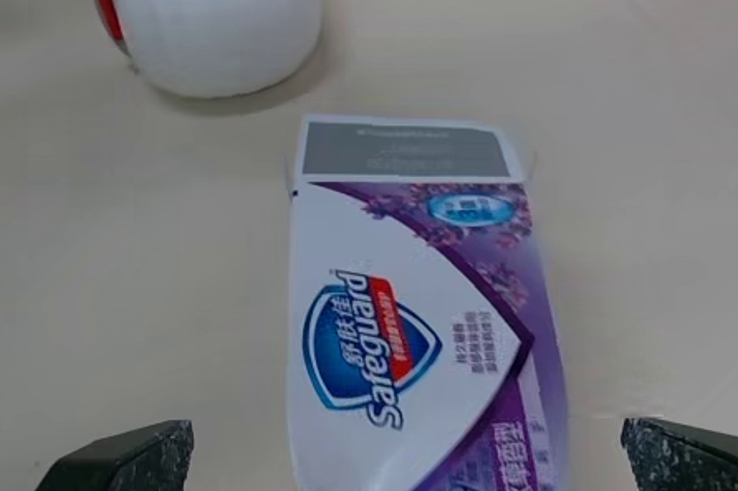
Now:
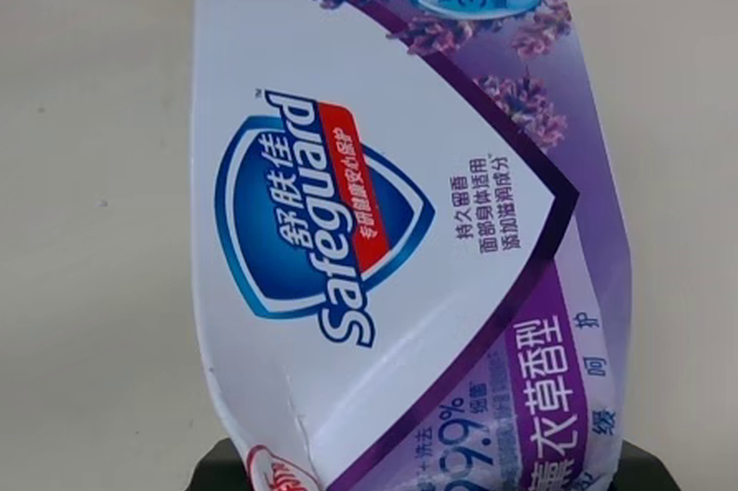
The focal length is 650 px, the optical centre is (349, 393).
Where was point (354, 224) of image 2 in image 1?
[391, 351]
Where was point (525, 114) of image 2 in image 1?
[502, 286]
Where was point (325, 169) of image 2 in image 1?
[372, 317]
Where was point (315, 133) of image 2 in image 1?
[366, 295]
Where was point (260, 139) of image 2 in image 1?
[331, 299]
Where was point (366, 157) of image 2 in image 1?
[399, 310]
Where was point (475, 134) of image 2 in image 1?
[470, 297]
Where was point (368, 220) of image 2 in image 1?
[399, 349]
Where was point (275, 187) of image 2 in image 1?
[340, 329]
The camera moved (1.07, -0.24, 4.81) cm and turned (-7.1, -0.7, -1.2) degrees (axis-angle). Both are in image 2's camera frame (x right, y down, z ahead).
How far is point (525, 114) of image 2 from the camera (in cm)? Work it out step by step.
In image 1: (502, 286)
Lens distortion: small
Without the rotation = (502, 286) rotated by (7.1, 0.7, 1.2) degrees = (518, 204)
Shift in y = 204 - 114 = 90 px
Pixels from centre = 204 - 393 = -189 px
Depth = (focal length * move down - pixels from centre * move ahead) / shift = (650 * (-0.24) - (-189) * 4.81) / 90 = (-156 - (-909.09)) / 90 = 753.09 / 90 = 8.4 cm
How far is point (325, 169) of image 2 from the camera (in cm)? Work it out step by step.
In image 1: (372, 317)
Lens distortion: small
Without the rotation = (372, 317) rotated by (7.1, 0.7, 1.2) degrees = (383, 234)
Shift in y = 234 - 169 = 65 px
Pixels from centre = 234 - 393 = -159 px
Depth = (focal length * move down - pixels from centre * move ahead) / shift = (650 * (-0.24) - (-159) * 4.81) / 65 = (-156 - (-764.79)) / 65 = 608.79 / 65 = 9.4 cm
